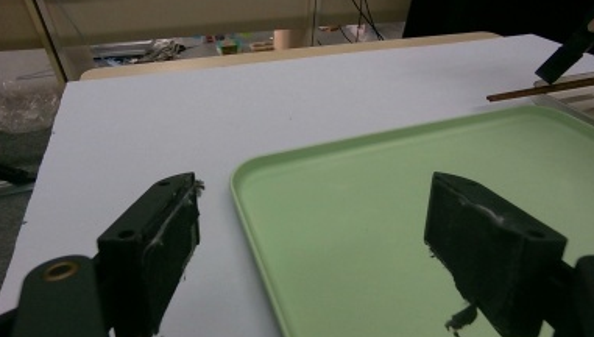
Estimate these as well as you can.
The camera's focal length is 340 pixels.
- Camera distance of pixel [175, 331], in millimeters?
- 186 mm
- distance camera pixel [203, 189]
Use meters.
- 0.278 m
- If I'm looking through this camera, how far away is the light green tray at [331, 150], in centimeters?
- 31.4 cm
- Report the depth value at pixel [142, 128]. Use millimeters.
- 345 mm
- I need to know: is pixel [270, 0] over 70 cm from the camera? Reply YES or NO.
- YES
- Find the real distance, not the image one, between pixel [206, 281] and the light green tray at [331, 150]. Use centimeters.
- 16.1 cm
